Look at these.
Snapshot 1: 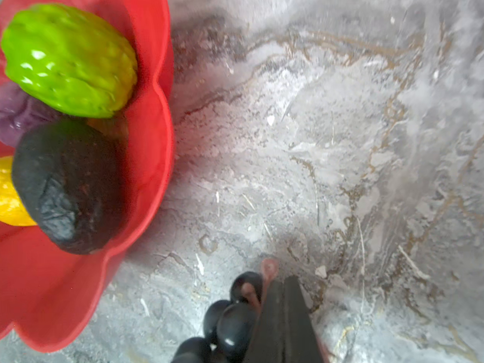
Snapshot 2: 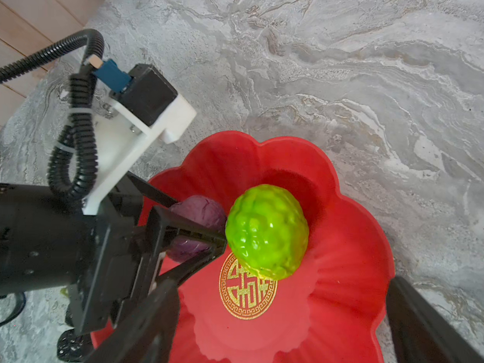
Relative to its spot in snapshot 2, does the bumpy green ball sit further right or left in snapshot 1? Left.
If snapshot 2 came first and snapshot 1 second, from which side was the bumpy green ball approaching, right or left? Right.
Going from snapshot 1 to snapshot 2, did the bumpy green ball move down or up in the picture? Down.
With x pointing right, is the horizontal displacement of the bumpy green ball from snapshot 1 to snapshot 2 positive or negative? Positive.
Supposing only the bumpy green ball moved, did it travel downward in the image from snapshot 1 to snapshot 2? Yes.
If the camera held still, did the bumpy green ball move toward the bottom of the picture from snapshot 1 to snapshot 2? Yes.
